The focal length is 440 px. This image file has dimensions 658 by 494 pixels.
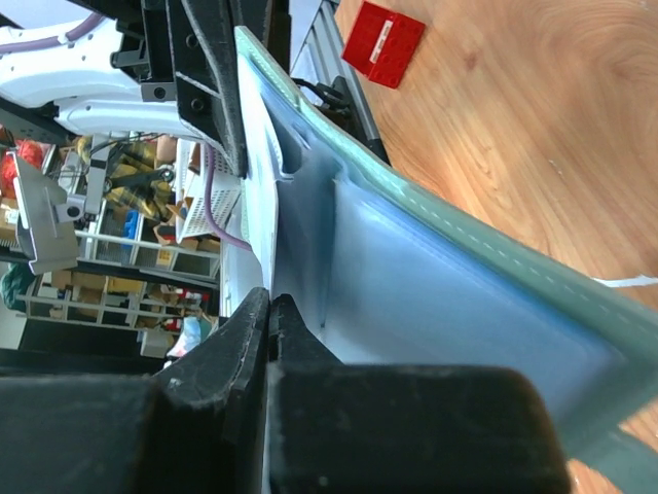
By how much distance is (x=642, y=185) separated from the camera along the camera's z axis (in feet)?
0.743

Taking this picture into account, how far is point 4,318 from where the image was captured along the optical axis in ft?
13.583

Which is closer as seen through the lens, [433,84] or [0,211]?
[433,84]

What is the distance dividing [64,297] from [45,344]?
67.1cm

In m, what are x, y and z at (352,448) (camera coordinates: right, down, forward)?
(0.002, 0.014, 0.031)

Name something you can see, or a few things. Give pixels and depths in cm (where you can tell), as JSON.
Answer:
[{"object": "thin whitish credit card", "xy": [257, 205]}, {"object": "red block", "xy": [385, 48], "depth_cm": 42.3}]

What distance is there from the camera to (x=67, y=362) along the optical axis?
387.8 centimetres

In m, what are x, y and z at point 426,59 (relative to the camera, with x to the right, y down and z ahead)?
(0.088, -0.172, 0.412)

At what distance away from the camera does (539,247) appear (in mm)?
271

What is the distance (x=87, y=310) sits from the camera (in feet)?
15.978

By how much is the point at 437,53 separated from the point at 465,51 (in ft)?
0.131

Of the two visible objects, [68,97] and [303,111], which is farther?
[68,97]

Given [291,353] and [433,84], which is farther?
[433,84]

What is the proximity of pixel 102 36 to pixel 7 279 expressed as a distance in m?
4.924

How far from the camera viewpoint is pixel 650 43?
23.5 cm

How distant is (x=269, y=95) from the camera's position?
136mm

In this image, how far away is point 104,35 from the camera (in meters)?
0.340

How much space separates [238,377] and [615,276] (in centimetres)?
21.9
